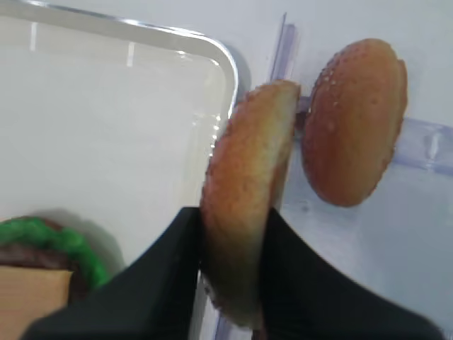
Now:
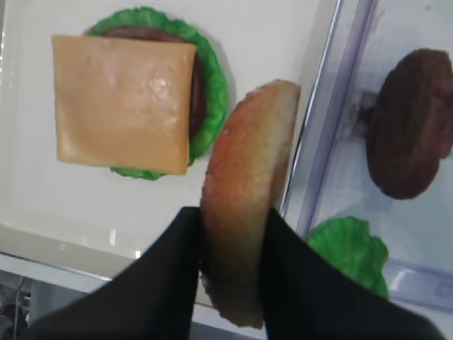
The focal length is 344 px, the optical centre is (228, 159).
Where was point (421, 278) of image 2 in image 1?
out of view
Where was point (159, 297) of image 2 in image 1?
on the gripper
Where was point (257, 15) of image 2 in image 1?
[147, 214]
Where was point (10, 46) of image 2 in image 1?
out of view
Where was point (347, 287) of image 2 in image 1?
on the gripper
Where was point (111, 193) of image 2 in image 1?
out of view
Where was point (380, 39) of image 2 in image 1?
hidden
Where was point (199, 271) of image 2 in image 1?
on the gripper
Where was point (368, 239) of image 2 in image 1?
out of view
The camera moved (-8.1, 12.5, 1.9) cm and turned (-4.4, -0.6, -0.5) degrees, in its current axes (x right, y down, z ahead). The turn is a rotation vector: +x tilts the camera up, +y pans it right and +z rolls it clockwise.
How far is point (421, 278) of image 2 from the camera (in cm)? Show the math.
In image 1: out of view, so can't triangulate
Depth by eye ~ 27.9 cm
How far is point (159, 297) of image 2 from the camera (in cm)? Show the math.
In image 1: it moves with the camera, so can't triangulate
Depth by eye ~ 6.7 cm
